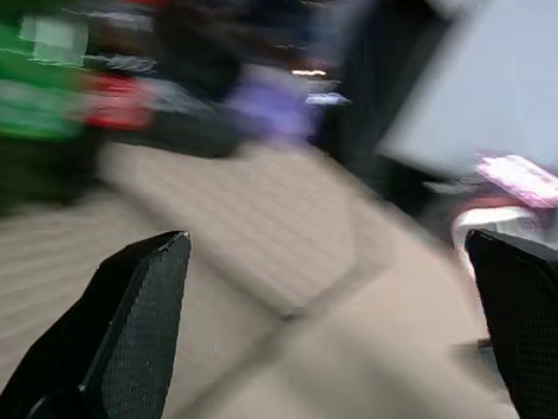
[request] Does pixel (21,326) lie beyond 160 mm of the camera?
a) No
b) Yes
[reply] b
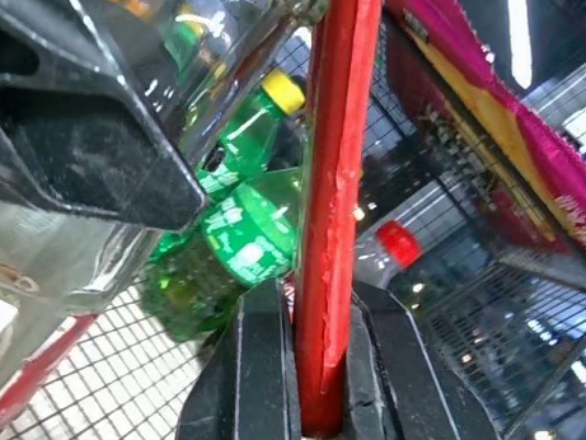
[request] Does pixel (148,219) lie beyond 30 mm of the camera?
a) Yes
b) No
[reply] a
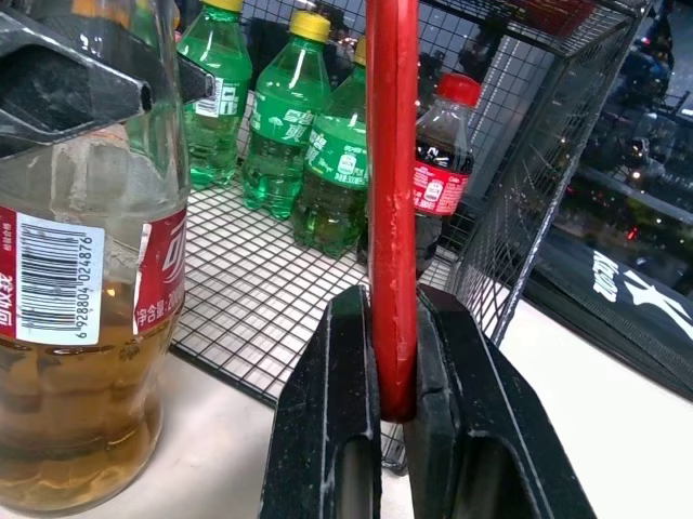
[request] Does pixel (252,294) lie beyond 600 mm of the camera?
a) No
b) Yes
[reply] a
